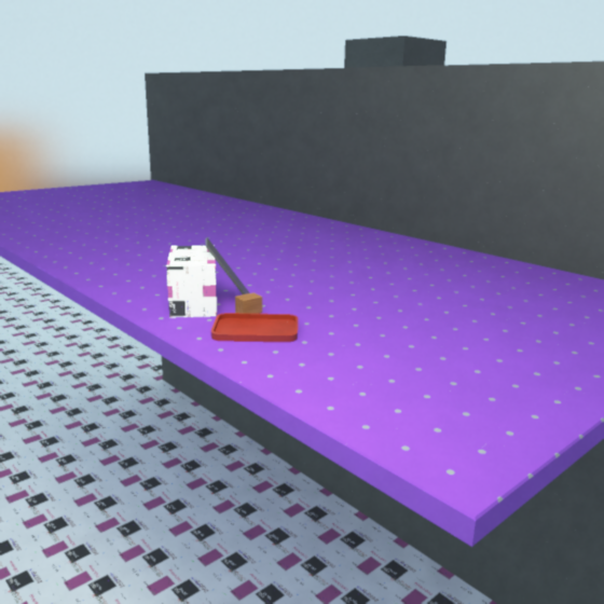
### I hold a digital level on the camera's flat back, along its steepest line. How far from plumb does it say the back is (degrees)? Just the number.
19

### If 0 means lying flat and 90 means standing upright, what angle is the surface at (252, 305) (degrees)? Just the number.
90

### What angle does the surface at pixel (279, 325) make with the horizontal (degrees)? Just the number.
0

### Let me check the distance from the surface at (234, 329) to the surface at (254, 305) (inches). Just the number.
3

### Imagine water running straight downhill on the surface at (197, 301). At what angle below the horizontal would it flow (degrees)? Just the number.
90

